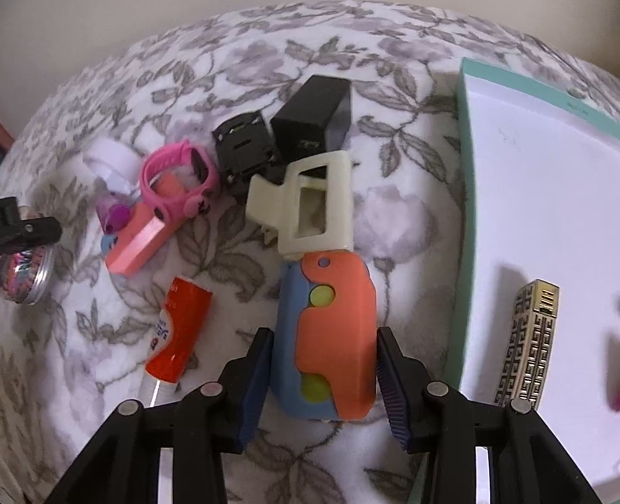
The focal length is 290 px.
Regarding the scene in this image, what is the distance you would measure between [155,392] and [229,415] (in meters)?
0.077

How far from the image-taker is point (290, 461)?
108 mm

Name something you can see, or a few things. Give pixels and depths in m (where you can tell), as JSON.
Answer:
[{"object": "gold patterned bar", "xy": [529, 349], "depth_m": 0.090}, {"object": "red-capped tube", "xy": [180, 332], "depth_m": 0.121}, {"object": "teal-rimmed white tray", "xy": [466, 191]}, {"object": "pink watch", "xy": [177, 177]}]

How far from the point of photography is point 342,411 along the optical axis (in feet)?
0.310

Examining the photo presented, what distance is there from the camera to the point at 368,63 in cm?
20.3

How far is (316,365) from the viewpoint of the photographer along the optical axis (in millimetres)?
99

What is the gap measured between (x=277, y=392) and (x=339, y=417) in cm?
2.5

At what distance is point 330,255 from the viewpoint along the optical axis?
0.116 metres

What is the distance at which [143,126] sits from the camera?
0.680 feet

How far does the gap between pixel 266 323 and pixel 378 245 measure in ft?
0.221

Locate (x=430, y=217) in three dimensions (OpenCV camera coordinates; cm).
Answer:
(6.4, -1.9, 14.4)

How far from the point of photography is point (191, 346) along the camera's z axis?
0.125 m

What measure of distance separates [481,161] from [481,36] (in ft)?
0.724

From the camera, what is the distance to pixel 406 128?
171 millimetres

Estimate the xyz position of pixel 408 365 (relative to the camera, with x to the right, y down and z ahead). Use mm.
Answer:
(32, 37, 86)

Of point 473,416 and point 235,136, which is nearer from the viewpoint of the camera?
point 473,416

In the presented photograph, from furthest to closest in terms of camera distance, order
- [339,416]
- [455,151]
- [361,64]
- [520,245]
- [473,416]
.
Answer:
[361,64], [455,151], [520,245], [339,416], [473,416]

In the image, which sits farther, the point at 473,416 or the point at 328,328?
the point at 328,328
